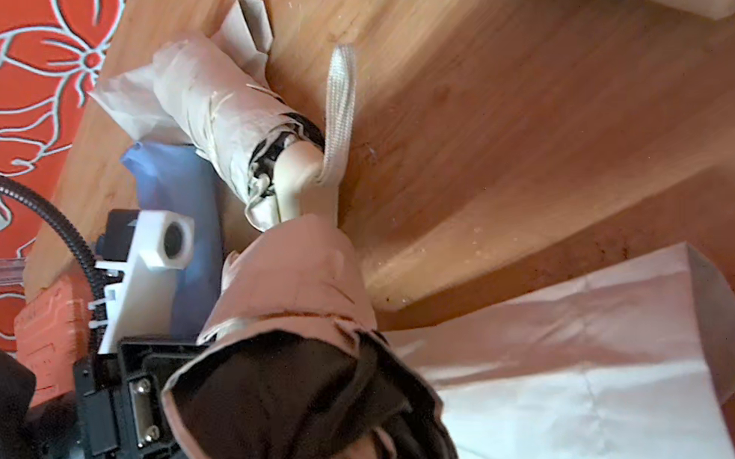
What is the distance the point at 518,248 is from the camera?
0.208 m

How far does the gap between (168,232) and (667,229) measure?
226 mm

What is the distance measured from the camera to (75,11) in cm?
51.5

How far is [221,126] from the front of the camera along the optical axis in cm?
27.2

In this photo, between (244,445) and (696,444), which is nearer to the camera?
(244,445)

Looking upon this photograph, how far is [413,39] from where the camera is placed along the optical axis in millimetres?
242

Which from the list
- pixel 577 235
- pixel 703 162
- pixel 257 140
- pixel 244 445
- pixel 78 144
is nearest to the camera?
pixel 244 445

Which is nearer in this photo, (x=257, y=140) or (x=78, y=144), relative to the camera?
(x=257, y=140)

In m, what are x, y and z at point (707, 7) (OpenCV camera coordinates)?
(0.096, -0.059, 0.151)

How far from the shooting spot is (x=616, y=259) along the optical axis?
18.4cm

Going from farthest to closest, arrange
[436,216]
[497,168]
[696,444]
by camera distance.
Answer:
[436,216] → [497,168] → [696,444]

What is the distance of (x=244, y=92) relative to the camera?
0.278m

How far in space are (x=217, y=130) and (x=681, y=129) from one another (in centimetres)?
21.4

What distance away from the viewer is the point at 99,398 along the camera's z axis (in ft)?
0.782

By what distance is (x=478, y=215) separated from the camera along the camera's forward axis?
0.220 m

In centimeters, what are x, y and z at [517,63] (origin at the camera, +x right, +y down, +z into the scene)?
(5.9, -6.3, 20.6)

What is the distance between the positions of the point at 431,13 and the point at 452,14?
0.012m

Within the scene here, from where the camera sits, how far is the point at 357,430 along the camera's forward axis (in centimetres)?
8.8

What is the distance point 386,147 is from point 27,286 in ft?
2.749

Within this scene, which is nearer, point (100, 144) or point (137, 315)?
point (137, 315)

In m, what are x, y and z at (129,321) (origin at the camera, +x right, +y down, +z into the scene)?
(-0.128, 0.046, 0.259)

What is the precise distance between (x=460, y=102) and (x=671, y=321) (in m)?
0.115

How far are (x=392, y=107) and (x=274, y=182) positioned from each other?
0.229 ft
